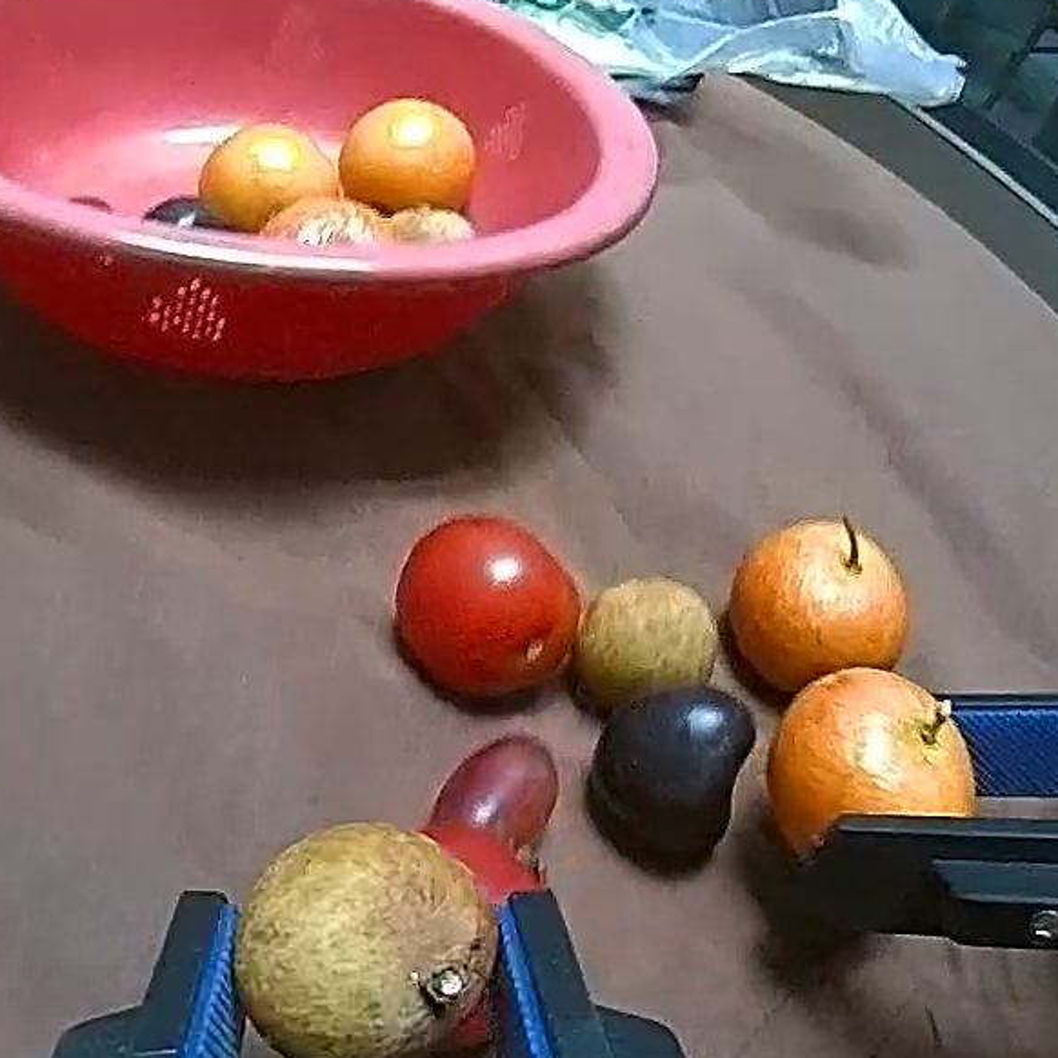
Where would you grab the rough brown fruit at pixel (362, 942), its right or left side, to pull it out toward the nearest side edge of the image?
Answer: Left
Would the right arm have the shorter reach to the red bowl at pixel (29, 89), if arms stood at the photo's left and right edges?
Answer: No
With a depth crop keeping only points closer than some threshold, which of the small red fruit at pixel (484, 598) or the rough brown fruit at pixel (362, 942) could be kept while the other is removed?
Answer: The rough brown fruit
